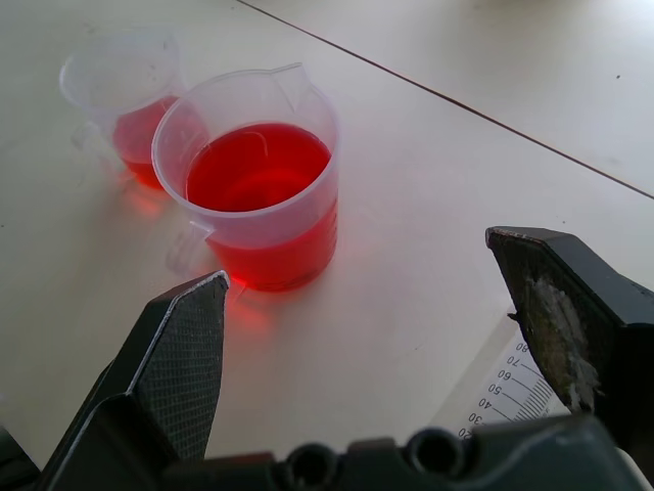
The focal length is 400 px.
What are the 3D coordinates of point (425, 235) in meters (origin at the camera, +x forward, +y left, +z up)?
(0.272, -0.070, 0.006)

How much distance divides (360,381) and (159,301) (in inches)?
6.82

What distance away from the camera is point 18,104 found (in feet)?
1.086

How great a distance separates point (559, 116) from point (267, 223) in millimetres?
276

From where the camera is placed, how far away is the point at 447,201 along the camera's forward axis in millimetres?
285

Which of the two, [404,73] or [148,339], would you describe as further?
[404,73]

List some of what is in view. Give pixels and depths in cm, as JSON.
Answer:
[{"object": "printed scale", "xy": [511, 393], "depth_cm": 22.4}]

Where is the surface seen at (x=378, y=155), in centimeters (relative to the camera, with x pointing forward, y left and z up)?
(30.2, -4.2, 6.6)

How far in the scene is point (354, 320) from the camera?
24.6 centimetres

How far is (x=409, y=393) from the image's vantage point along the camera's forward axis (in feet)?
0.740

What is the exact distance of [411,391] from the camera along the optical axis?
8.90 inches

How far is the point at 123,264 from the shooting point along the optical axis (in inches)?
10.61

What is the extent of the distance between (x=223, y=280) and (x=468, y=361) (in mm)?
180

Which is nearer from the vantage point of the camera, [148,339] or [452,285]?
[148,339]

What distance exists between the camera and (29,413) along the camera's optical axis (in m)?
0.229

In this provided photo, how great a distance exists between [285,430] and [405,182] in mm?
182

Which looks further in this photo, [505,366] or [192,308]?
[505,366]

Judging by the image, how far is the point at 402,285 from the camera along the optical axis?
0.256m
